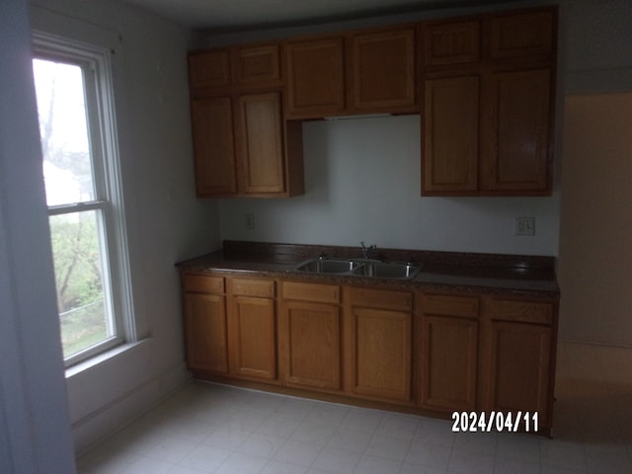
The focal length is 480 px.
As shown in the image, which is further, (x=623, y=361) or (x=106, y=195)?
(x=623, y=361)

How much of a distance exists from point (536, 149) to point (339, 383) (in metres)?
1.83

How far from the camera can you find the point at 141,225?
3088mm

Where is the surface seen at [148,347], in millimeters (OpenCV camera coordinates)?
(-1090, 717, 3143)

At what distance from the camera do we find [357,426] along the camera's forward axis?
288cm

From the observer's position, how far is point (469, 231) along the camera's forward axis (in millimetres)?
3197

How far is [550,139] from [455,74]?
65 centimetres

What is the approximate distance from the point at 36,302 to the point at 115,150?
255cm

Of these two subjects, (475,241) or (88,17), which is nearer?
(88,17)

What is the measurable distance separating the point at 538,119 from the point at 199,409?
2698mm

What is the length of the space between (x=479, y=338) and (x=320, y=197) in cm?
151

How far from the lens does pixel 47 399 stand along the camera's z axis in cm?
57

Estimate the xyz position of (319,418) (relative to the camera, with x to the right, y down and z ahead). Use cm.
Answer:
(2, 112, 299)

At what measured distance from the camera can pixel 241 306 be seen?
327 cm

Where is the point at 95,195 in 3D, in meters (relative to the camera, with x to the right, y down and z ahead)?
(-1.30, -0.25, 2.84)

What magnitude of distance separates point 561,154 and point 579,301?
159 centimetres

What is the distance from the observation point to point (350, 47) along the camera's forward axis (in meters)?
3.00

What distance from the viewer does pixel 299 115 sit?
318 centimetres

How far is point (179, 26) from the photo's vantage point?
3.37 m

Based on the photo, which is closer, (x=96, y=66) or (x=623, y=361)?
(x=96, y=66)

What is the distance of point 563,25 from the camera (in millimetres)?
2832
